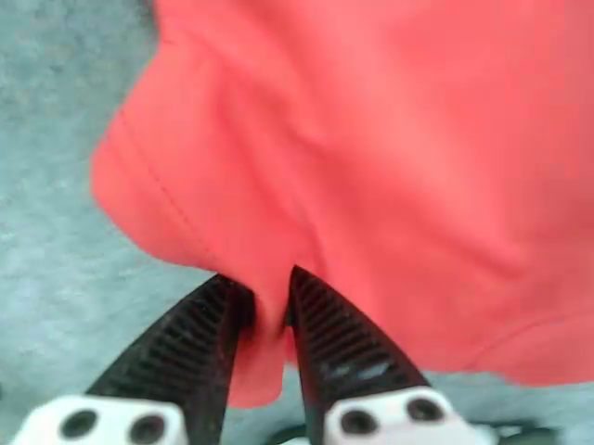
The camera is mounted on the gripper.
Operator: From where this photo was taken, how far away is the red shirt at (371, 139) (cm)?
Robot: 14.2 cm
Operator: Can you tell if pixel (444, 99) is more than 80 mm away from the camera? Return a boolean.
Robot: true
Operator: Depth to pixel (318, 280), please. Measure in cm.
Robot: 12.3 cm
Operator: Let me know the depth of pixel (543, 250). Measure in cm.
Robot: 15.9 cm
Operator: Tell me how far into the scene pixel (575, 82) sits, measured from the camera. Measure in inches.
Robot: 5.2 in
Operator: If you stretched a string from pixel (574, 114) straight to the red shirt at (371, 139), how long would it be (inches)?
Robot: 2.5 in
